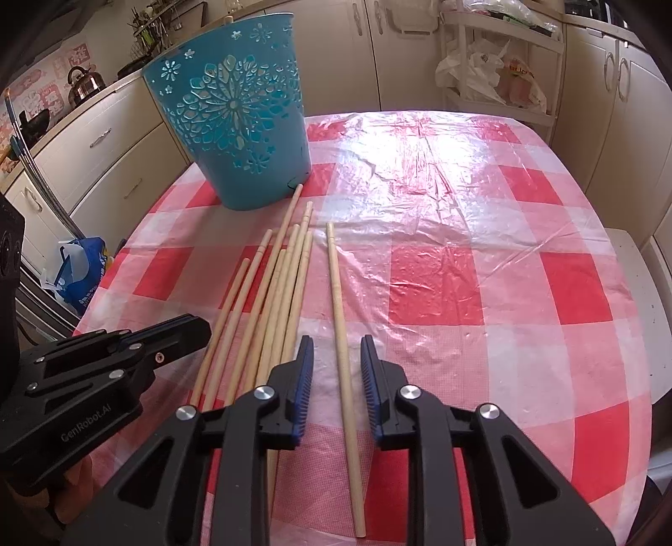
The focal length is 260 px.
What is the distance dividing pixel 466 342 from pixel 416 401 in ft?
0.203

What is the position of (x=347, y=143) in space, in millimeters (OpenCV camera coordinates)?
(11, -153, 258)

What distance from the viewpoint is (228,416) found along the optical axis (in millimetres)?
66

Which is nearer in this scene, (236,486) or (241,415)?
(236,486)

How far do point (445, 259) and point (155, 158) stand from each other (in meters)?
1.459

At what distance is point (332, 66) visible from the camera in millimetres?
721

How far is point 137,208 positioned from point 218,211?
1.173 metres

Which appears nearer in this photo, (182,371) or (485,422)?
(485,422)

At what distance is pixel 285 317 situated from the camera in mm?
145

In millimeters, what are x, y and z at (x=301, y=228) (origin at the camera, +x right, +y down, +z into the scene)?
(-27, -39, 185)

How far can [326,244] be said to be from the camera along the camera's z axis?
0.577 feet

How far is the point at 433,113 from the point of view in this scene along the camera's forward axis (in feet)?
0.920

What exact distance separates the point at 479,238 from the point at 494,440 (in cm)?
13.8

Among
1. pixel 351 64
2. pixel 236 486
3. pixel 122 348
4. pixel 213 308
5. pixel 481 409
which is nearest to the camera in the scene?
pixel 236 486

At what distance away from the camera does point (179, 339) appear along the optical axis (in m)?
0.113

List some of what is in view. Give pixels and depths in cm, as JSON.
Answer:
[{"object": "table", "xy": [482, 261], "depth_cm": 14.6}, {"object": "lone chopstick", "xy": [341, 332], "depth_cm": 13.5}]

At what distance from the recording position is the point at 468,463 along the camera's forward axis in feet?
0.195

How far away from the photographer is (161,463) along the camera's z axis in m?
0.047
